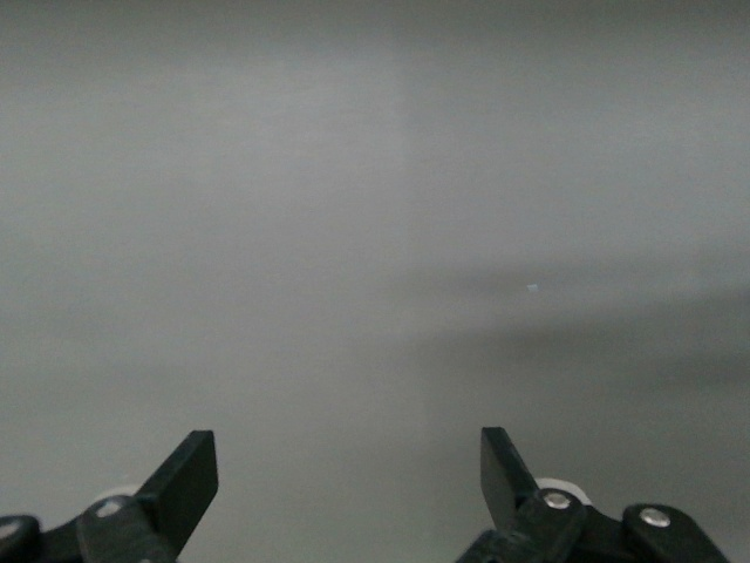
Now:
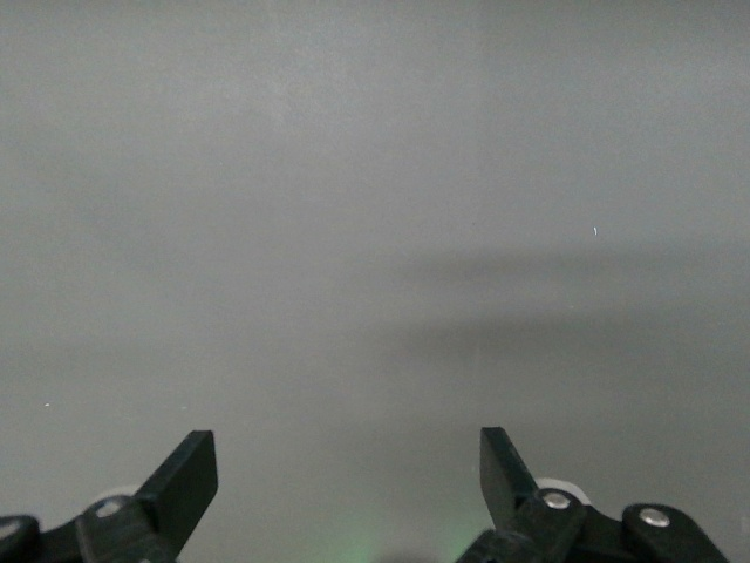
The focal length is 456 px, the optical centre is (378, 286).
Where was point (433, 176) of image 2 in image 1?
[359, 238]
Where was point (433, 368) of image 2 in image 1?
[373, 431]
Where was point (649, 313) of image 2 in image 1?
[593, 370]
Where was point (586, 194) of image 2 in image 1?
[516, 251]
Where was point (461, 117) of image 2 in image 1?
[383, 180]
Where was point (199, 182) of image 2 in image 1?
[128, 250]
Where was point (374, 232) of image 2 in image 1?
[304, 296]
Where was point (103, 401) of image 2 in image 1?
[40, 472]
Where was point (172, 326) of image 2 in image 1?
[108, 394]
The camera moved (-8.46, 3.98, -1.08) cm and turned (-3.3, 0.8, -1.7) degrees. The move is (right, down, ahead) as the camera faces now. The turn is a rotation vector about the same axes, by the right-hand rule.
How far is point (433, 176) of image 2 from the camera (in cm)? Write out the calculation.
In image 1: (359, 238)
Lens distortion: small
With the camera's turn undone = (359, 238) rotated by (3.3, -0.8, 1.7) degrees = (354, 211)
Disparity in x = 354 - 433 = -79 px
Pixels from centre = 354 - 378 = -24 px
Depth = (focal length * move right - pixels from centre * move ahead) / disparity = (456 * (-8.46) - (-24) * (-1.08)) / (-79) = (-3857.76 - 25.92) / (-79) = -3883.68 / (-79) = 49.2 cm
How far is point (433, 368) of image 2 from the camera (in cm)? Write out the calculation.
In image 1: (373, 431)
Lens distortion: small
With the camera's turn undone = (373, 431) rotated by (3.3, -0.8, 1.7) degrees = (363, 402)
Disparity in x = 363 - 433 = -70 px
Pixels from centre = 363 - 378 = -15 px
Depth = (focal length * move right - pixels from centre * move ahead) / disparity = (456 * (-8.46) - (-15) * (-1.08)) / (-70) = (-3857.76 - 16.2) / (-70) = -3873.96 / (-70) = 55.3 cm
